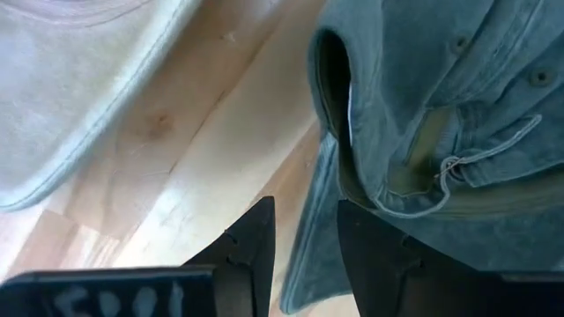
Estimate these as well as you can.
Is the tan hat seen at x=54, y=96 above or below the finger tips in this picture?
The tan hat seen at x=54, y=96 appears above the finger tips in the picture.
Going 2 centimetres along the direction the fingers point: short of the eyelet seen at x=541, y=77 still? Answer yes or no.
Yes
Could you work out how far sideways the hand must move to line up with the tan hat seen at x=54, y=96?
Close to 8.7 centimetres left.
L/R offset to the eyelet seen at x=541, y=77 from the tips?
Around 11.4 centimetres right.
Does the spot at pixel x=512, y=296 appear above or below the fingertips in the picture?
In the picture, the spot at pixel x=512, y=296 is below the fingertips.
